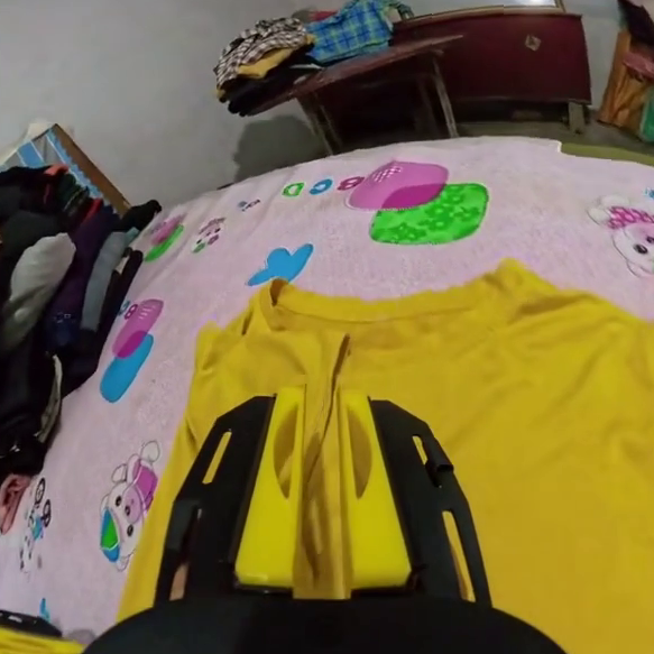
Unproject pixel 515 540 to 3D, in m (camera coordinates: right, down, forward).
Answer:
(0.112, 0.118, 0.135)

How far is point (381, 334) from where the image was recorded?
0.893 feet

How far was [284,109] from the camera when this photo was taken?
2261 mm

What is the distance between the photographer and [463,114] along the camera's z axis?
2.138 meters

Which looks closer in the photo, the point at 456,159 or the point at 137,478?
the point at 137,478

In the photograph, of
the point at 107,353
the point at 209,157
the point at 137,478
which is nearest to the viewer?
the point at 137,478

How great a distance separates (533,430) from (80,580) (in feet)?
1.703

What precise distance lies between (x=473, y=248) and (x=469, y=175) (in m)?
0.162

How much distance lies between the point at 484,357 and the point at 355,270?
0.587ft

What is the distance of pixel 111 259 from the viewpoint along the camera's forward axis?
2.196 feet

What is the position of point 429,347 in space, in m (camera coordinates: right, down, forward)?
(0.081, 0.014, 0.244)

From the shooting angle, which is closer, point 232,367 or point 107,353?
point 232,367

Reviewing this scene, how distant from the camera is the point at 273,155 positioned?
231.9cm

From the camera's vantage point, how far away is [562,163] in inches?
13.30

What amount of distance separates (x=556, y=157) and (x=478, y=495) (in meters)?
0.460

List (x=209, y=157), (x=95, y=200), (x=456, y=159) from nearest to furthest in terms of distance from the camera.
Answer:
1. (x=456, y=159)
2. (x=95, y=200)
3. (x=209, y=157)

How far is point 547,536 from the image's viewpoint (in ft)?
0.420

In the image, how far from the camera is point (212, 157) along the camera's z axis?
198.3 centimetres

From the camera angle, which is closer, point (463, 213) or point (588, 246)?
point (588, 246)

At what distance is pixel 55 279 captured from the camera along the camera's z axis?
50.7 centimetres

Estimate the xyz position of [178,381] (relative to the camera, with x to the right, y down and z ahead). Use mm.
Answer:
(-190, 65, 373)

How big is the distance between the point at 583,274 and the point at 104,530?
58.3 centimetres

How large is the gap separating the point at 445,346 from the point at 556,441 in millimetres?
109
